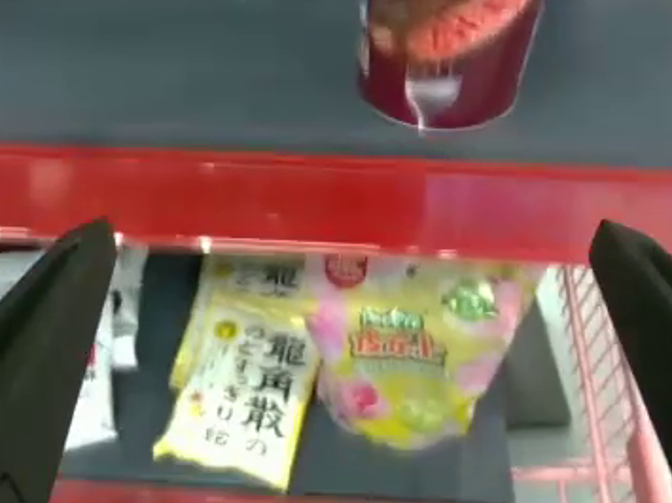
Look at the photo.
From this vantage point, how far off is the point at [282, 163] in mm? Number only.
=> 238
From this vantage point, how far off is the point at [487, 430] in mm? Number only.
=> 603
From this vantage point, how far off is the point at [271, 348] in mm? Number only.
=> 625
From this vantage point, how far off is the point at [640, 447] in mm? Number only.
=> 395
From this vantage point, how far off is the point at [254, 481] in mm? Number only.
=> 562
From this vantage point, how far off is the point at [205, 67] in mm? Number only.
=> 272
